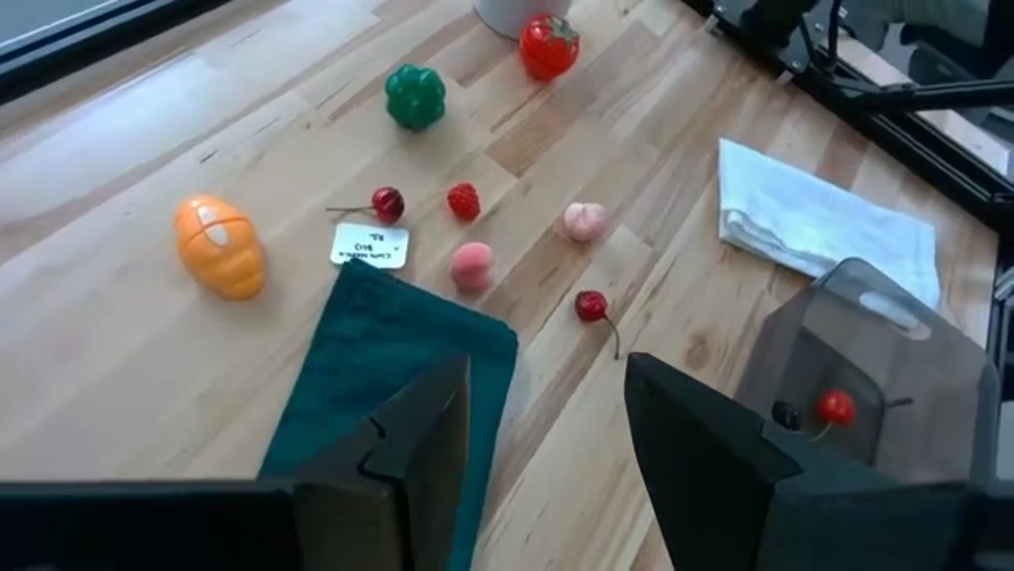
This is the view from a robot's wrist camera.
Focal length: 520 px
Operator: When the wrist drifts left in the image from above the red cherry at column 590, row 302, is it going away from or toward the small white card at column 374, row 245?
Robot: Toward.
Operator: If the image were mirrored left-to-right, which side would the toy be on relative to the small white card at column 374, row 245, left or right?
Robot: Right.
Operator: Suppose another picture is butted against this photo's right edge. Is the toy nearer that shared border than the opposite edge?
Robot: No.
